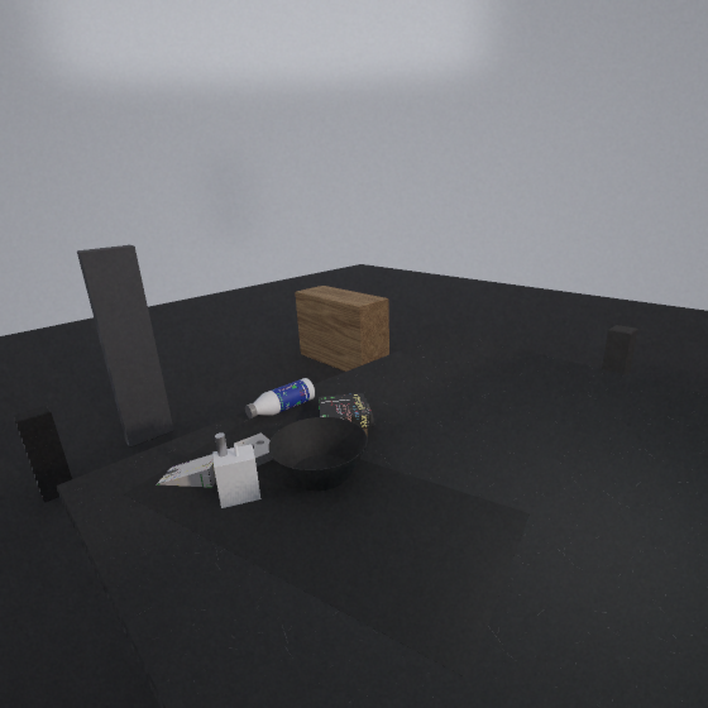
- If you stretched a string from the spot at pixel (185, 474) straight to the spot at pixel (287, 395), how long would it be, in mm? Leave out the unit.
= 291
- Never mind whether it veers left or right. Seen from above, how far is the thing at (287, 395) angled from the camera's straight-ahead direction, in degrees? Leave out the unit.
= 49
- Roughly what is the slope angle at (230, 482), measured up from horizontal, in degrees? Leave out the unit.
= 90
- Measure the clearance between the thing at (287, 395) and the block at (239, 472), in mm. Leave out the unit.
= 208
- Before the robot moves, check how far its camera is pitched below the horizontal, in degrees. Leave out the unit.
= 21
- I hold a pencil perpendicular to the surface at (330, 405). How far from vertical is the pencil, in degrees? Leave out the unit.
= 10
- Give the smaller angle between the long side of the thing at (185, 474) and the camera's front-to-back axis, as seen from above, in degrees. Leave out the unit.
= 81
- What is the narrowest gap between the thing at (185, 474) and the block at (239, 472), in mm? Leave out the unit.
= 20
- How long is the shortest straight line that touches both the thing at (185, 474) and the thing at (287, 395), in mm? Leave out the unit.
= 158
